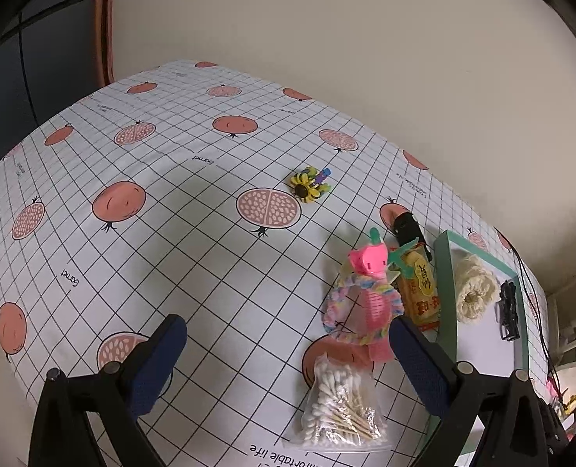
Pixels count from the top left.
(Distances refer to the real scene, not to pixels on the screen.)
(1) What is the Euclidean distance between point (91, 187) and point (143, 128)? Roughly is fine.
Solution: ~135 mm
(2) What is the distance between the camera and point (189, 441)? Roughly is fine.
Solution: ~120 mm
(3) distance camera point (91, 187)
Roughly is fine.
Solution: ~224 mm
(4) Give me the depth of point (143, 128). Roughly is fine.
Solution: ~305 mm
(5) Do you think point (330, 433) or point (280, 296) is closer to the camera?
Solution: point (330, 433)
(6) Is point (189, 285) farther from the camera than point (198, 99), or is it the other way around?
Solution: point (198, 99)
